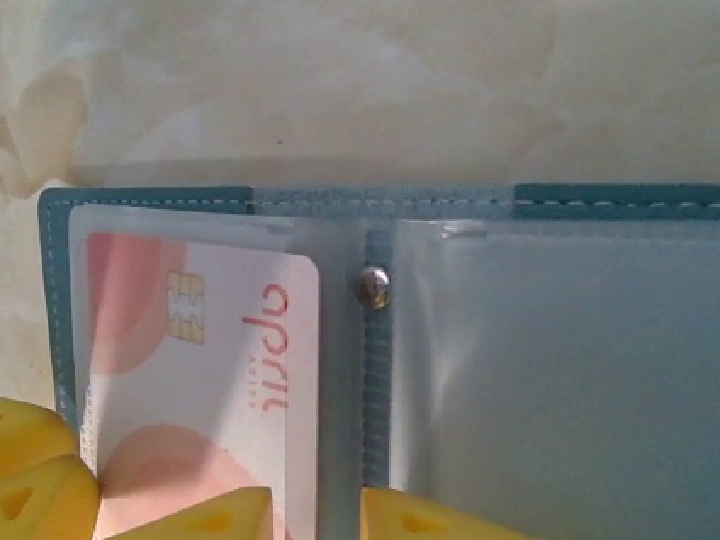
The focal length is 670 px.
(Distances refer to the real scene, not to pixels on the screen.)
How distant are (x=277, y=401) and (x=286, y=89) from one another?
0.168ft

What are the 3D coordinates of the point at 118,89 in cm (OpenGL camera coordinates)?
(-4.9, 3.7, -13.2)

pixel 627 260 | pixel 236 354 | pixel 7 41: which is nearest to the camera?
pixel 627 260

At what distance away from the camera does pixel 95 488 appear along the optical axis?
12.5 centimetres

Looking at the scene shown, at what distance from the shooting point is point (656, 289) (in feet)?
0.255

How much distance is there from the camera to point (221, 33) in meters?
0.117

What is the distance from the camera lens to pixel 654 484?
0.079 m

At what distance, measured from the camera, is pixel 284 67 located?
0.362 feet

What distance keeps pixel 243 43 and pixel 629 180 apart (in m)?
0.067

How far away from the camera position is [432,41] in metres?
0.097

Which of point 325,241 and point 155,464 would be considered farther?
point 155,464

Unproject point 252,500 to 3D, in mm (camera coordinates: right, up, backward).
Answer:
(-14, -29, -83)

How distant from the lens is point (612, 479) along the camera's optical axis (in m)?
0.081

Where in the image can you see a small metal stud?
(369, 284)

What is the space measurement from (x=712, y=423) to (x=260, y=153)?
0.077m

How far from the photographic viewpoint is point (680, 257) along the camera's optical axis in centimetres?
7.7

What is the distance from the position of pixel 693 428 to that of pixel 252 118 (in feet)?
0.265

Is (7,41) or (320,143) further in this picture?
(7,41)
